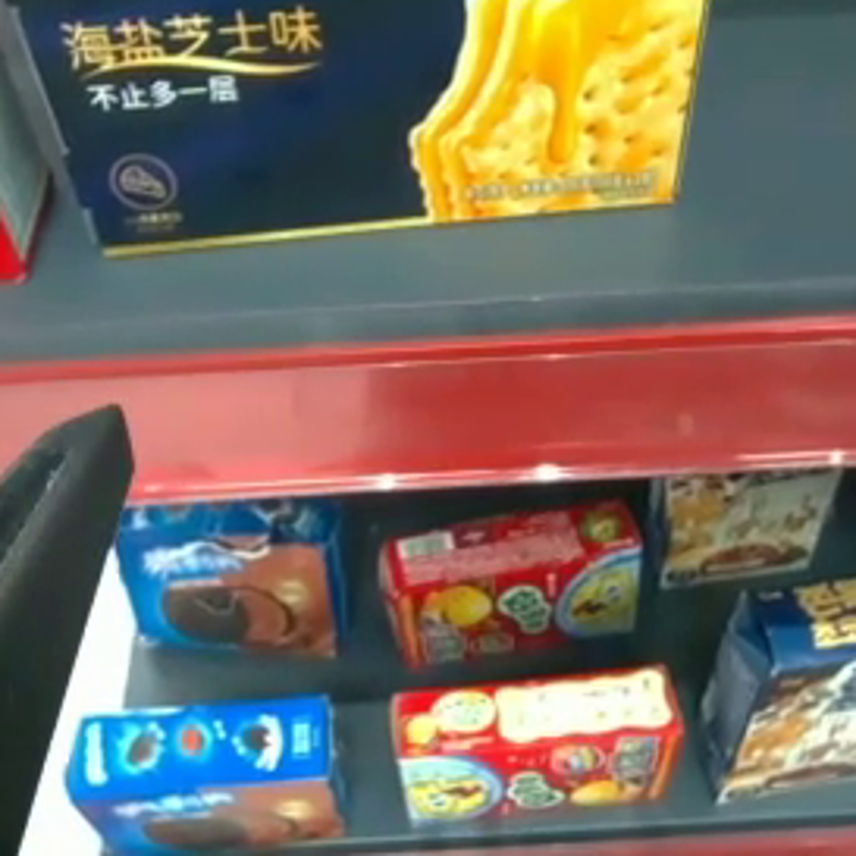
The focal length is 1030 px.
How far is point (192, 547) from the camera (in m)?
0.60
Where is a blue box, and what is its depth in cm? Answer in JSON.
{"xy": [199, 779], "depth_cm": 54.1}
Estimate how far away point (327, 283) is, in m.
0.28
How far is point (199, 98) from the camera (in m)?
0.26
